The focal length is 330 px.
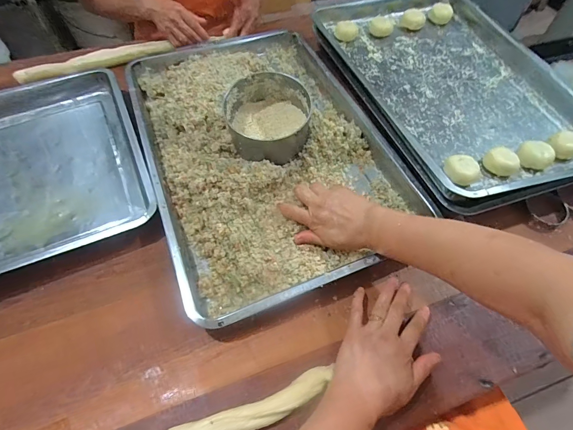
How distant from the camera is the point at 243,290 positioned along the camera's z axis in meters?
0.473

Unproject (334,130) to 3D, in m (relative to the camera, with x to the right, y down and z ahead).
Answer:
(0.085, -0.148, 0.586)

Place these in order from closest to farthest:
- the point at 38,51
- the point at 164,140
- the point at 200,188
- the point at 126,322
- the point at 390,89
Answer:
the point at 126,322 → the point at 200,188 → the point at 164,140 → the point at 390,89 → the point at 38,51

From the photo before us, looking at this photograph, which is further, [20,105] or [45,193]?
[20,105]

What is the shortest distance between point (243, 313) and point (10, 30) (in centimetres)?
164.1

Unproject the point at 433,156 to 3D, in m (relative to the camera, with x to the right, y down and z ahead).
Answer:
(0.254, -0.101, 0.574)

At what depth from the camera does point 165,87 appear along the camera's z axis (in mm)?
669

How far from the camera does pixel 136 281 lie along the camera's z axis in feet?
1.649

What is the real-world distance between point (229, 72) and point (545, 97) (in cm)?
62.7

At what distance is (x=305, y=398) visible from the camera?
39.5 cm

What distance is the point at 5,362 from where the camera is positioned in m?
0.436

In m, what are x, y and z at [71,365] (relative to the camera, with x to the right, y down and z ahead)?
(-0.279, 0.196, 0.434)

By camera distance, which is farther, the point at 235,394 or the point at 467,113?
the point at 467,113

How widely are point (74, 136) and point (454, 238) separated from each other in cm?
67.5

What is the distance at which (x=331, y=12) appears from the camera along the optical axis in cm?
83.8

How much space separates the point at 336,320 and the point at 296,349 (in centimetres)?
6.7

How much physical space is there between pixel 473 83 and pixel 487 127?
13.4cm

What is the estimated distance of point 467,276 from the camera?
0.350m

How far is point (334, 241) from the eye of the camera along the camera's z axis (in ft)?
1.574

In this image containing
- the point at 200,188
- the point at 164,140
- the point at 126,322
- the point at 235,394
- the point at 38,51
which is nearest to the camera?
the point at 235,394

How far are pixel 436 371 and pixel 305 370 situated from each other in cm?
17.1

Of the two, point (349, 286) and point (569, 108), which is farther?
point (569, 108)

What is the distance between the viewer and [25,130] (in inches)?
25.67
